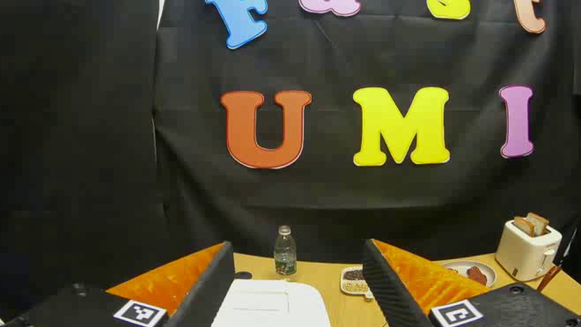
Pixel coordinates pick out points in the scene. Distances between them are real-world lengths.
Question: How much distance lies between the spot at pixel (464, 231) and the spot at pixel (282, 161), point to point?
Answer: 0.719 metres

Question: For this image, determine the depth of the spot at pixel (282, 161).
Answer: 0.947 metres

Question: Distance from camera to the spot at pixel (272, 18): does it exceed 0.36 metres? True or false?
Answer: True

